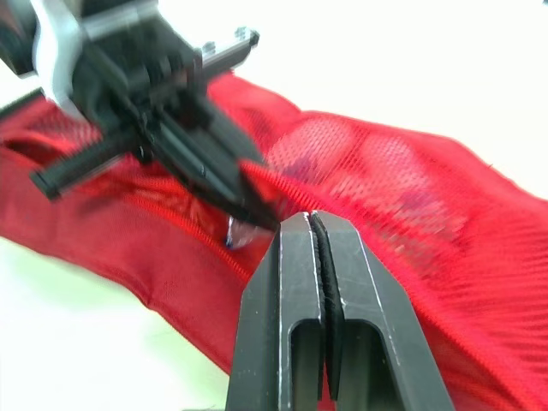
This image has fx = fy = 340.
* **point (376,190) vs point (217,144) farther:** Point (376,190).
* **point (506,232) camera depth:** 0.163 meters.
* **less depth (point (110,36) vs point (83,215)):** Point (110,36).
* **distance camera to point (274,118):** 0.206 meters.
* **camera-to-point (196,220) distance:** 0.159 meters.
